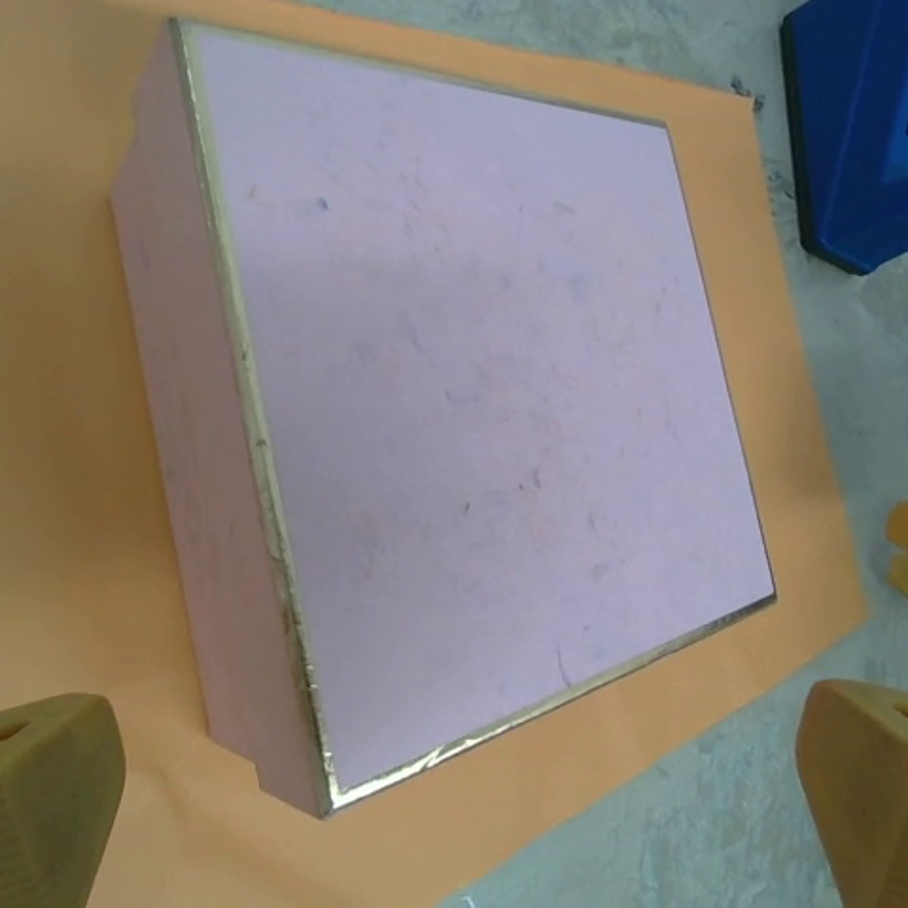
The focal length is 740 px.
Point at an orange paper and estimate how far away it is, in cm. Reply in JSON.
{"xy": [14, 568], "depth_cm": 16.7}
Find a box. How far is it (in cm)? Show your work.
Position in the image: (456, 477)
Endpoints: (379, 63), (505, 729)
Span in the image = √((505 - 379)² + (729 - 63)²) = 678 px
Physical span ≈ 14.5 cm
Distance from the camera = focal length · physical span / span in the image = 740 · 14.5 / 678 = 15.8 cm
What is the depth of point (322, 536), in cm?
13.6
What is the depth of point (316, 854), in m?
0.20
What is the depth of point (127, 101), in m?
0.20
